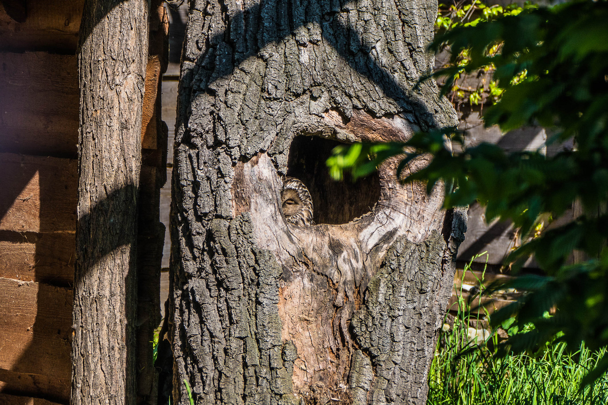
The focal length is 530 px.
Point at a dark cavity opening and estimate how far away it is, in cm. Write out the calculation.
Pixel: (328, 189)
Opposite edges: (292, 144), (362, 214)
Span in the image = sqrt((362 - 292)^2 + (214 - 144)^2) = 99 px
True span ≈ 26.0 cm
Depth = focal length * true span / span in the image = 530 * 26.0 / 99 = 139.2 cm
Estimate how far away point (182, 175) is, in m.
0.985
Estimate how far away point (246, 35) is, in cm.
98.8
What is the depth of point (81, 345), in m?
1.078
